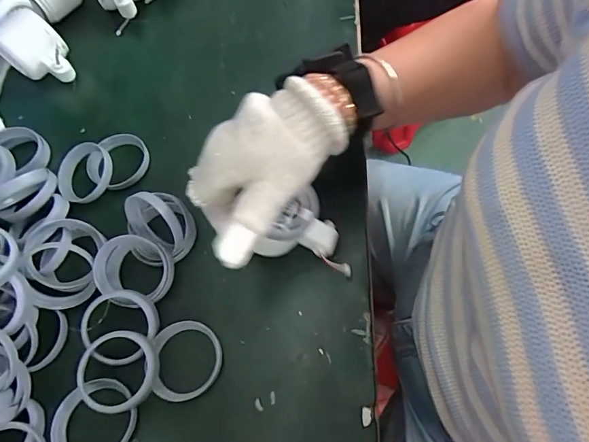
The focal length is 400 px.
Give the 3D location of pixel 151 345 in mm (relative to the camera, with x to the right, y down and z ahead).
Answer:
(-113, 99, 330)

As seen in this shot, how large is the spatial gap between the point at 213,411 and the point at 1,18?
18.74 inches

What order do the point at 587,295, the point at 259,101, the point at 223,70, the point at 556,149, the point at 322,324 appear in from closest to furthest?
1. the point at 587,295
2. the point at 556,149
3. the point at 259,101
4. the point at 322,324
5. the point at 223,70

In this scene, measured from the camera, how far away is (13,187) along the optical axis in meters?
0.369

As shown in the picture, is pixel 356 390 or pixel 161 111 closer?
pixel 356 390

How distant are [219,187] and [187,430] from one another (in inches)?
7.14

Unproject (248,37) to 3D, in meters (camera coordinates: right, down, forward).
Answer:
(-0.053, -0.213, 0.471)

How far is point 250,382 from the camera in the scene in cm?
31.6

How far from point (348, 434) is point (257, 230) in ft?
0.530

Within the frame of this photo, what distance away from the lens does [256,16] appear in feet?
1.563

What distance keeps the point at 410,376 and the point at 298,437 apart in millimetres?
170

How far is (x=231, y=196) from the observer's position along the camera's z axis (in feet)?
1.003

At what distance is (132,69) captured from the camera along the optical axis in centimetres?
45.2

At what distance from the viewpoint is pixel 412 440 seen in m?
0.445

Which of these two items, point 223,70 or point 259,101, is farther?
point 223,70

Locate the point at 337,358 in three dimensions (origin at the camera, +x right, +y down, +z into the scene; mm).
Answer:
(34, 107, 314)

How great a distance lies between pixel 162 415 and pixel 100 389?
0.203ft

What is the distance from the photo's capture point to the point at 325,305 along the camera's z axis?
332mm

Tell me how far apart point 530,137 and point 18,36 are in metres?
0.504

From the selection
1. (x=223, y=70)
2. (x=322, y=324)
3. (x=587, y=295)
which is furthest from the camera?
(x=223, y=70)

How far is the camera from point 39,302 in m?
0.350

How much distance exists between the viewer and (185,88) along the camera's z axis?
0.443 m
